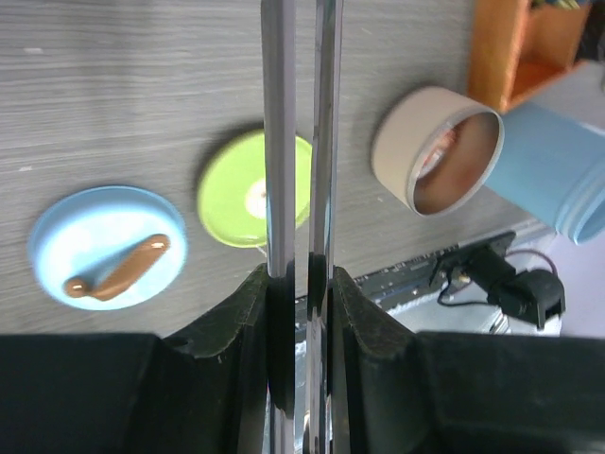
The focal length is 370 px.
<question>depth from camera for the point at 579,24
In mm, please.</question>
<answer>344 mm</answer>
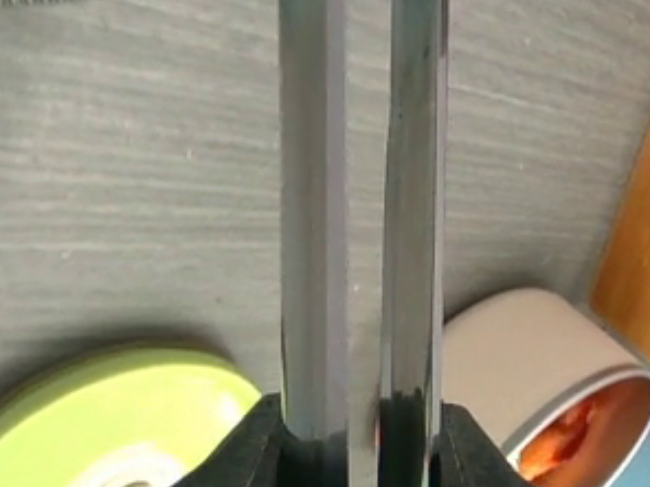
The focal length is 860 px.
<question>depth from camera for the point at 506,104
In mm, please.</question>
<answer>301 mm</answer>
